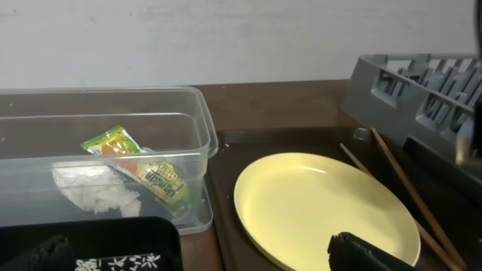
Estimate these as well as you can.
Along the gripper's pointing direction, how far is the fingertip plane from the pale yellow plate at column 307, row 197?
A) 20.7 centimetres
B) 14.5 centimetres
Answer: A) 20.7 centimetres
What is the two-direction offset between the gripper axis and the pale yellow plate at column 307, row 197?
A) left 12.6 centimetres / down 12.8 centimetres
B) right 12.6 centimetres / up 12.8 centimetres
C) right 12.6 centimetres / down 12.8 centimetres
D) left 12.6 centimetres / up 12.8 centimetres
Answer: C) right 12.6 centimetres / down 12.8 centimetres
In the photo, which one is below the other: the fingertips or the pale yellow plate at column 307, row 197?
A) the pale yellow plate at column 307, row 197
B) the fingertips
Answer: B) the fingertips
